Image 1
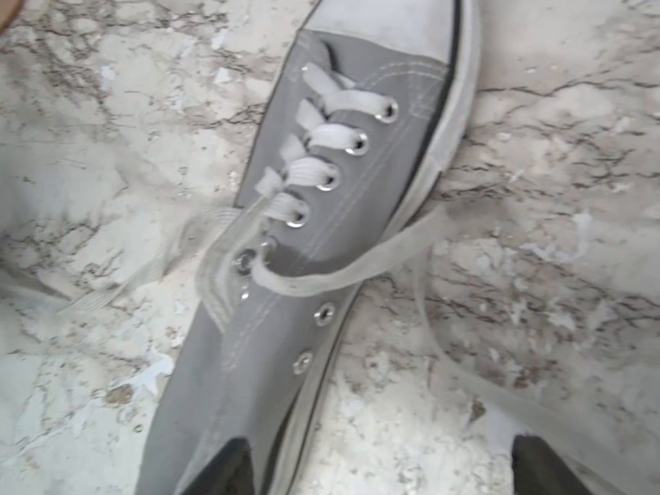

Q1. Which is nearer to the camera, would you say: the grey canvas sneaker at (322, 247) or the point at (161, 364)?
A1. The grey canvas sneaker at (322, 247) is in front.

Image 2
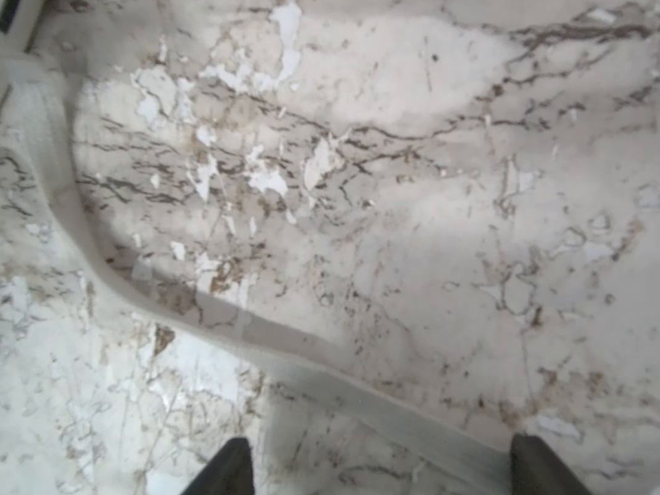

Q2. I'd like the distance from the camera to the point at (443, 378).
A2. About 4.0 inches.

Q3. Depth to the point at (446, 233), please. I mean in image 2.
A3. It's 3.9 inches away.

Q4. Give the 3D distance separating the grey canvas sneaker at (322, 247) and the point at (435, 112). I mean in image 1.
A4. 2.6 inches or so.

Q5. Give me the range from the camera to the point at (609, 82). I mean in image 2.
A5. The point at (609, 82) sits about 3.5 inches away.

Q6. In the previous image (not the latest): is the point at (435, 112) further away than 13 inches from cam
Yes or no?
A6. no

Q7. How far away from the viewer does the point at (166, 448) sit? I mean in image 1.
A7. Roughly 6.4 inches from the viewpoint.

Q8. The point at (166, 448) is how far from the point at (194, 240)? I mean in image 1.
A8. 3.9 inches

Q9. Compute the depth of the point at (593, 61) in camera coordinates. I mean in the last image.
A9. Roughly 3.5 inches.

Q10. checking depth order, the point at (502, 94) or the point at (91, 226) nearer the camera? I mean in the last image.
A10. Should be the point at (502, 94).

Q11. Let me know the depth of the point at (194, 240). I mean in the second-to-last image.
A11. Roughly 8.9 inches from the viewpoint.

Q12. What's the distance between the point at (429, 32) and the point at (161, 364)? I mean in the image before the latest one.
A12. I'd say 7.6 inches.

